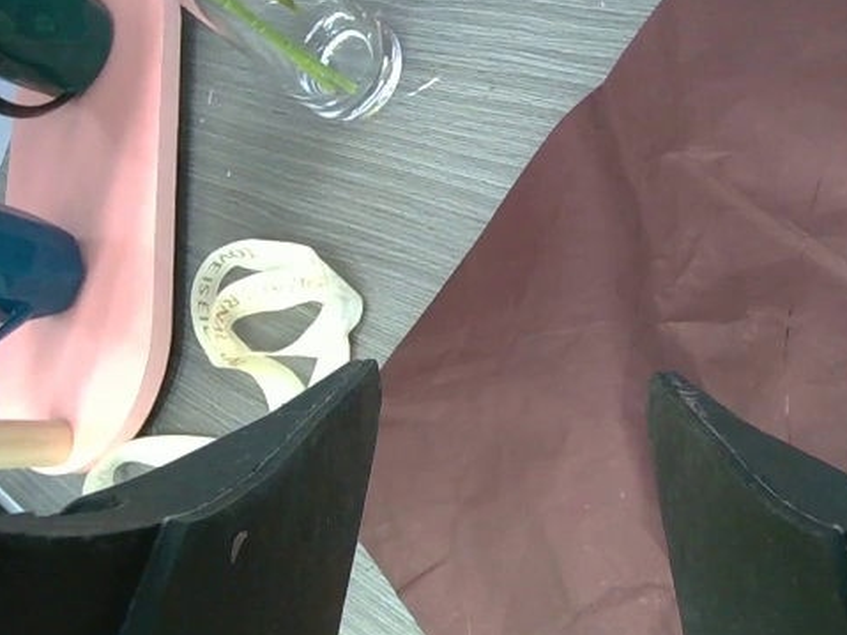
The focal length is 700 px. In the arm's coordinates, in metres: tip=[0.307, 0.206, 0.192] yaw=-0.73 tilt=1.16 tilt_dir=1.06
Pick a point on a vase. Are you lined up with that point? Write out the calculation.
Vase: pixel (326, 48)
Where the gripper would land, going straight down: (696, 428)
Gap right in the image ≈ -0.184 m
Gap up in the image ≈ 0.210 m
Image right, in the arm's axes = (cos(yaw), sin(yaw)) = (cos(-0.73), sin(-0.73)) = (0.745, -0.667)
Image up, in the arm's axes = (-sin(yaw), cos(yaw)) = (0.667, 0.745)
Move = gap right × image right + gap up × image up = -0.184 × (0.745, -0.667) + 0.210 × (0.667, 0.745) = (0.003, 0.279) m
Goal = tip + move = (0.307, 0.206) + (0.003, 0.279) = (0.310, 0.485) m
Distance to move = √(0.003² + 0.279²) = 0.279 m
Lined up (within 0.02 m)? 0.279 ≥ 0.02, so no
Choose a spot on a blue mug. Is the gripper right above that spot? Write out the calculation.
Blue mug: pixel (18, 267)
Where the gripper would land, going straight down: (696, 428)
Gap right in the image ≈ -0.398 m
Gap up in the image ≈ 0.101 m
Image right, in the arm's axes = (cos(yaw), sin(yaw)) = (cos(-0.73), sin(-0.73)) = (0.745, -0.667)
Image up, in the arm's axes = (-sin(yaw), cos(yaw)) = (0.667, 0.745)
Move = gap right × image right + gap up × image up = -0.398 × (0.745, -0.667) + 0.101 × (0.667, 0.745) = (-0.229, 0.341) m
Goal = tip + move = (0.307, 0.206) + (-0.229, 0.341) = (0.078, 0.547) m
Distance to move = √((-0.229)² + 0.341²) = 0.411 m
Lined up (within 0.02 m)? 0.411 ≥ 0.02, so no
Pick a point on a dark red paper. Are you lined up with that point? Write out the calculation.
Dark red paper: pixel (706, 229)
Where the gripper would land, going straight down: (696, 428)
Gap right in the image ≈ 0.010 m
Gap up in the image ≈ 0.088 m
Image right, in the arm's axes = (cos(yaw), sin(yaw)) = (cos(-0.73), sin(-0.73)) = (0.745, -0.667)
Image up, in the arm's axes = (-sin(yaw), cos(yaw)) = (0.667, 0.745)
Move = gap right × image right + gap up × image up = 0.010 × (0.745, -0.667) + 0.088 × (0.667, 0.745) = (0.066, 0.059) m
Goal = tip + move = (0.307, 0.206) + (0.066, 0.059) = (0.373, 0.265) m
Distance to move = √(0.066² + 0.059²) = 0.089 m
Lined up (within 0.02 m)? 0.089 ≥ 0.02, so no
